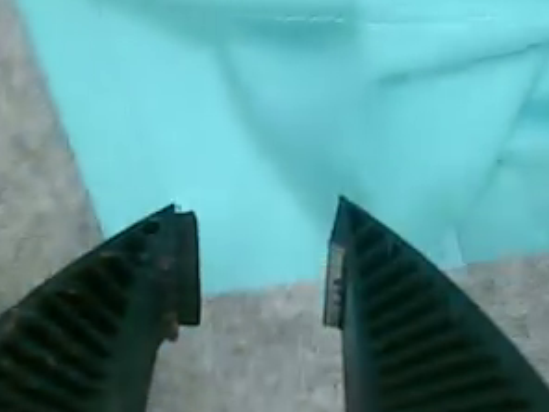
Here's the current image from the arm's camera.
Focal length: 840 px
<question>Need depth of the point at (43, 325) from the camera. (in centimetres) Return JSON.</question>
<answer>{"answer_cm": 10.3}</answer>
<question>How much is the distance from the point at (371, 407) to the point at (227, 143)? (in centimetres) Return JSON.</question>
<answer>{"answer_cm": 9.5}</answer>
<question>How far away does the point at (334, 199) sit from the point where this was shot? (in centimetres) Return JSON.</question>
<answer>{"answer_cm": 18.1}</answer>
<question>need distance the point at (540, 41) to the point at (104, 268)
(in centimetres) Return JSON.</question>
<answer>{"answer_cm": 8.9}</answer>
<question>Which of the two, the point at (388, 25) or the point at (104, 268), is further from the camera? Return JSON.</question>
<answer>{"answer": "point at (388, 25)"}</answer>
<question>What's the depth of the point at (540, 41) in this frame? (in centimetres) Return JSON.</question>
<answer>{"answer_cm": 15.3}</answer>
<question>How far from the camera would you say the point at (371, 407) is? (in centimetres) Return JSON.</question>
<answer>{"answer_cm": 9.3}</answer>
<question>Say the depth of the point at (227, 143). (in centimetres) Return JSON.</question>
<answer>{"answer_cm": 17.9}</answer>
